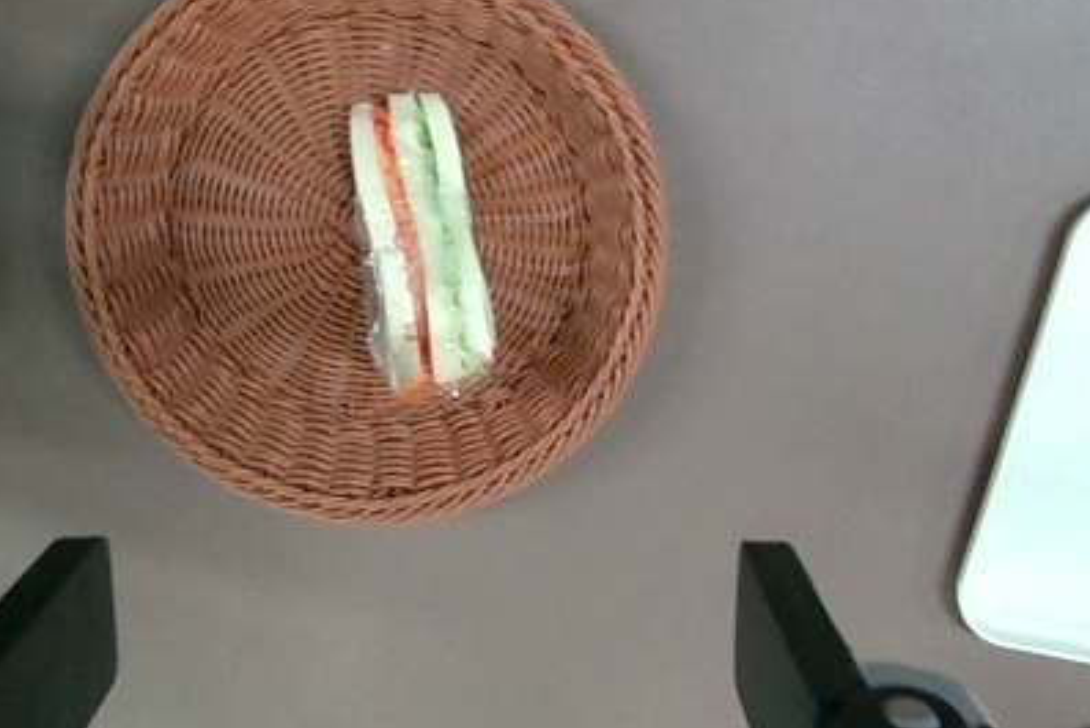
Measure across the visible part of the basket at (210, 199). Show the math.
True size ~ 28.9 cm
Edges: (70, 226), (665, 226)
Size in the image = 665 - 70 = 595 px
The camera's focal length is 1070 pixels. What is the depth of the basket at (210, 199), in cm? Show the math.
Distance from the camera = focal length * true size / size in the image = 1070 * 28.9 / 595 = 52.0 cm
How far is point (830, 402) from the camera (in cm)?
58.1
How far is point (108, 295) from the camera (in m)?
0.529
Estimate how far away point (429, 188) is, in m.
0.496
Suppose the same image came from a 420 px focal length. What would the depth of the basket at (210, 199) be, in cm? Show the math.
Distance from the camera = focal length * true size / size in the image = 420 * 28.9 / 595 = 20.4 cm
